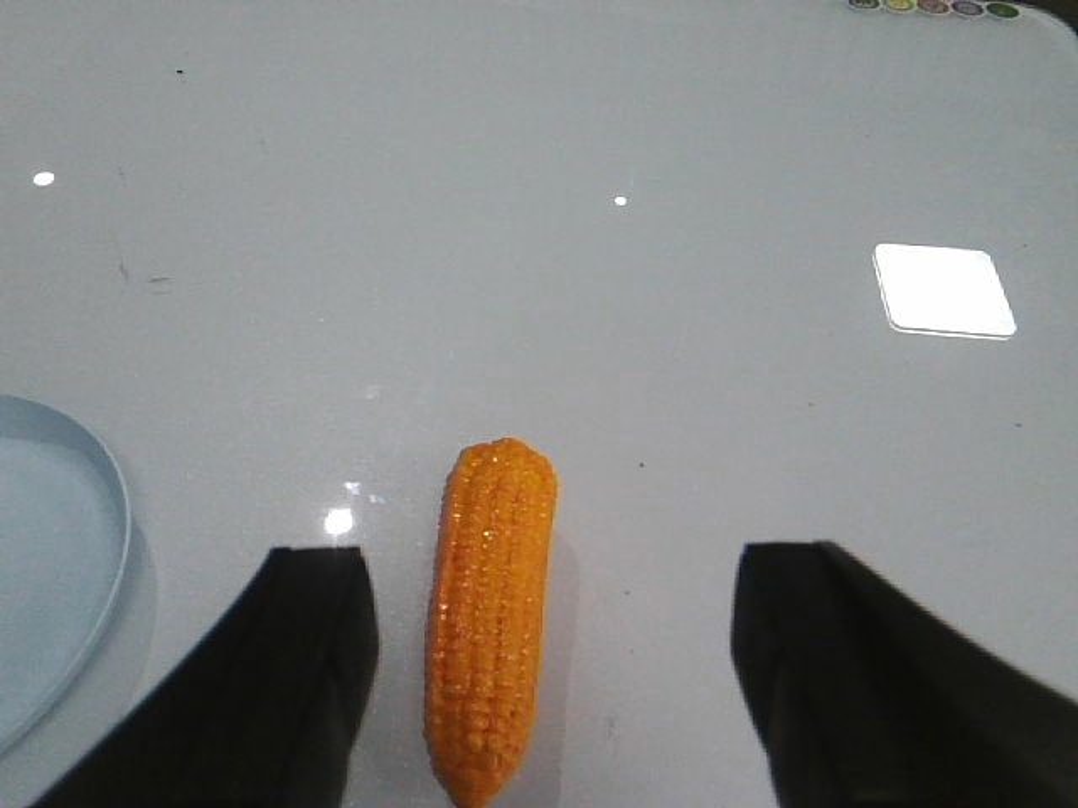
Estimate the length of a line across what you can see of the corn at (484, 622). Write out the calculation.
Physical size ≈ 4.1 cm
Edge pixels: (429, 617), (543, 628)
Apparent size = √((543 - 429)² + (628 - 617)²) = 115 px
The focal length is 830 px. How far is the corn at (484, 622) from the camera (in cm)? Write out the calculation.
Depth = focal length · physical size / apparent size = 830 · 4.1 / 115 = 29.6 cm
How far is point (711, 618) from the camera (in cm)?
33.4
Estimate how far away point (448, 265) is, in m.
0.466
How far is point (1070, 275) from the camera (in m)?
0.477
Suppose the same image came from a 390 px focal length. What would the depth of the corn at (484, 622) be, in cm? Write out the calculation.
Depth = focal length · physical size / apparent size = 390 · 4.1 / 115 = 13.9 cm
